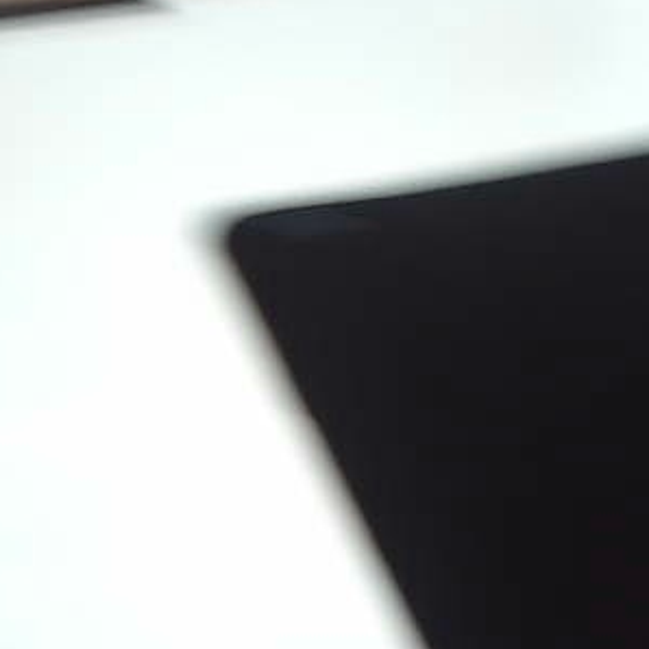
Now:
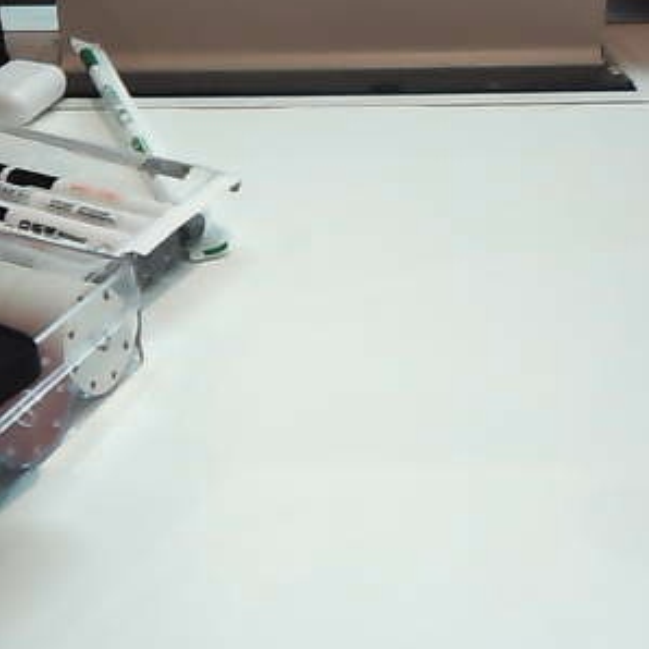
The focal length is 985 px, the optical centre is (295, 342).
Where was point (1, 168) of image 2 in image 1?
out of view
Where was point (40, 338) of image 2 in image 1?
out of view
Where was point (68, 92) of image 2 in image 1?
out of view
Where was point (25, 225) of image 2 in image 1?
out of view
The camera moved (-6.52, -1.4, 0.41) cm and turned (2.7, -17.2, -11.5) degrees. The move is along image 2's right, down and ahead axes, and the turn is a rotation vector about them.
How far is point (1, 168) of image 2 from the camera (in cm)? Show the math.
Same point in image 1: out of view, so can't triangulate
Depth by eye ≈ 47.2 cm
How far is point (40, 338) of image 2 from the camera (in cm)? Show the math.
Same point in image 1: out of view, so can't triangulate
Depth by eye ≈ 30.5 cm
